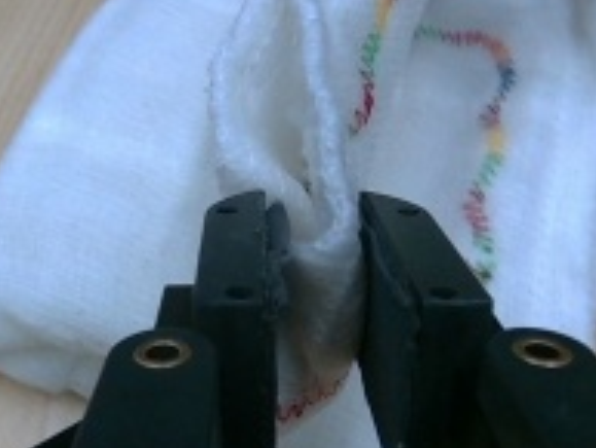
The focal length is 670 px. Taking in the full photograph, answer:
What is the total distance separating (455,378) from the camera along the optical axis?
7.9cm

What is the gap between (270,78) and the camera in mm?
118

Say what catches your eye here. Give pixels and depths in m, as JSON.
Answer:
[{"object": "cloth", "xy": [313, 131], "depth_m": 0.106}]

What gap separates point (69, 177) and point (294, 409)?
79 millimetres

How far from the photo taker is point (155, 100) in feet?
0.51

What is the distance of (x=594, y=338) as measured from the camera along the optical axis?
14.7cm

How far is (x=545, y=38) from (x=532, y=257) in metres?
0.07

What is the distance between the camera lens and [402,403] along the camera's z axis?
81 millimetres

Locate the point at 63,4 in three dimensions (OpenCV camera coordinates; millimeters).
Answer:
(-77, -71, 220)

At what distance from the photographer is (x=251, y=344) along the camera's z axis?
0.255ft

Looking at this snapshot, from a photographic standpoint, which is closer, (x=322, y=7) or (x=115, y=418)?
(x=115, y=418)

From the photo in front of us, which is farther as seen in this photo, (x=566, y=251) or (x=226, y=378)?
(x=566, y=251)

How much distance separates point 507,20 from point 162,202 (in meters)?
0.11

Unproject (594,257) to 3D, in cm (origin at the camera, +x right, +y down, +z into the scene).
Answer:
(6.7, 0.8, 15.5)

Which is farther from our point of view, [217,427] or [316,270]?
[316,270]

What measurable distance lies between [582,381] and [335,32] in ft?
0.24

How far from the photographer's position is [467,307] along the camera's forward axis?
0.08 metres

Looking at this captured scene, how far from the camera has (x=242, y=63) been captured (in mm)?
122
